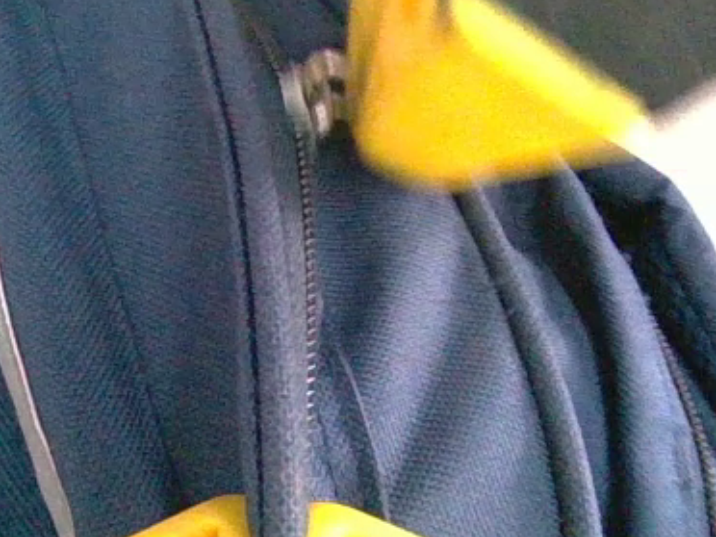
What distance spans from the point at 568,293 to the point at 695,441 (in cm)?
3.2

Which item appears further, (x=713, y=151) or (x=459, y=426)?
(x=713, y=151)

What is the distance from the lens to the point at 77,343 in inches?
4.13

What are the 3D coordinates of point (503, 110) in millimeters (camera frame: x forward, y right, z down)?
(106, 20, -22)

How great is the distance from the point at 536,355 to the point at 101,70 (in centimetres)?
8.3

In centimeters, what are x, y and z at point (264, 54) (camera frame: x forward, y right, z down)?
(11.9, -1.5, -3.4)

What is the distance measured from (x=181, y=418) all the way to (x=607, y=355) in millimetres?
75

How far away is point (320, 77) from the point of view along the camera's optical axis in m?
0.121

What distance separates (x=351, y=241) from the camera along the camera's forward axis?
0.393 feet

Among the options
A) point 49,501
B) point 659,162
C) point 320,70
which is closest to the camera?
point 49,501

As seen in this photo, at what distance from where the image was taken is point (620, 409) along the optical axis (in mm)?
131

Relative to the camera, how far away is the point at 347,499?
0.338 feet

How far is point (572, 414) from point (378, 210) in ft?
0.143

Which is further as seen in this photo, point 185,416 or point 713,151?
point 713,151

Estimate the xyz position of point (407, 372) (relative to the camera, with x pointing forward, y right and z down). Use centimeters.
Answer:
(11.3, 0.7, 1.5)

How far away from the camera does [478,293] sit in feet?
0.408

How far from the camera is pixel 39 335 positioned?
0.105 meters

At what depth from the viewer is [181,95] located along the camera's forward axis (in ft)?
0.367

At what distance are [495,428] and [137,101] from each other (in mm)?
74

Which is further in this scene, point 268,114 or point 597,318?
point 597,318

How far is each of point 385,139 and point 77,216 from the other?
0.050 metres

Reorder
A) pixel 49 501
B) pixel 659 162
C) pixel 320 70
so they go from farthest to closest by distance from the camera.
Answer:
pixel 659 162
pixel 320 70
pixel 49 501

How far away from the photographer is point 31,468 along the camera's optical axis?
3.94 inches
